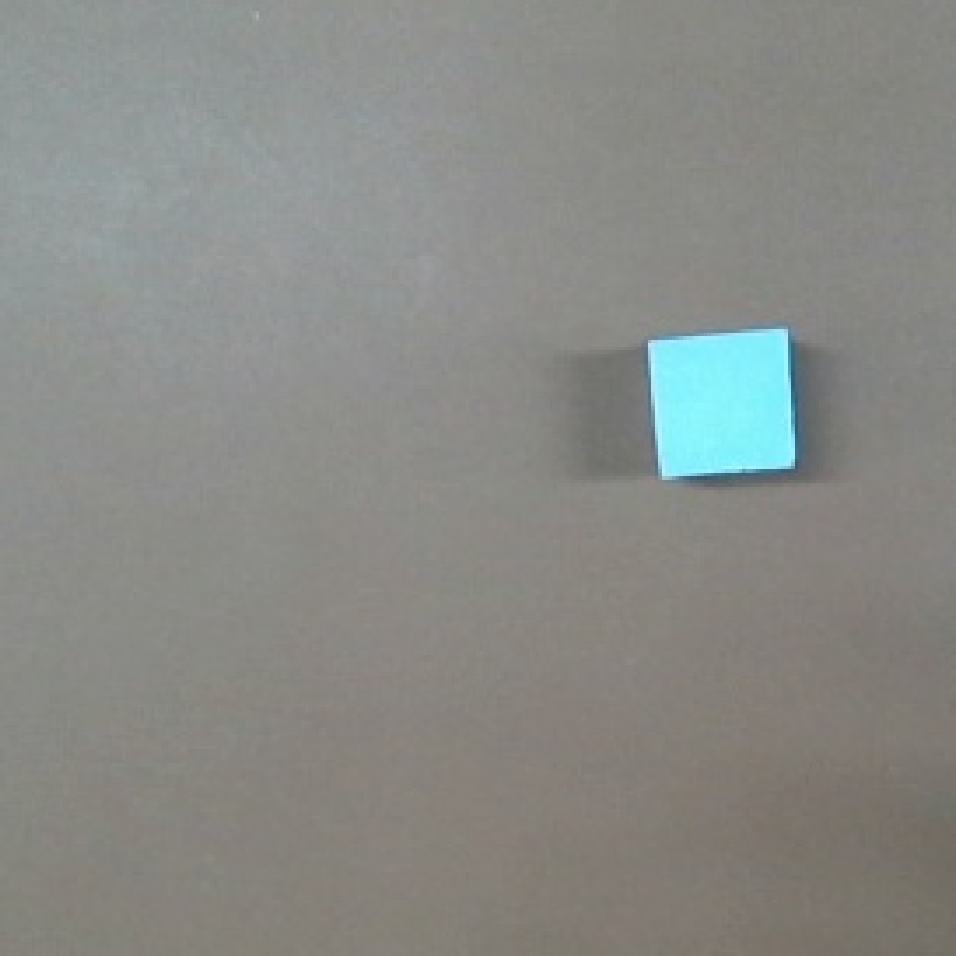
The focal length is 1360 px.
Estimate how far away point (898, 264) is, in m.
0.640
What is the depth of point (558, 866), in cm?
68.0
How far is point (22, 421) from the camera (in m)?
0.653
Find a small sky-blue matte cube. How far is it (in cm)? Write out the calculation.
Pixel: (716, 383)
Edges: (718, 332), (728, 472)
Size in the image = sqrt((728 - 718)^2 + (472 - 332)^2) = 140 px
True size ≈ 6.0 cm
Depth = focal length * true size / size in the image = 1360 * 6.0 / 140 = 58.3 cm
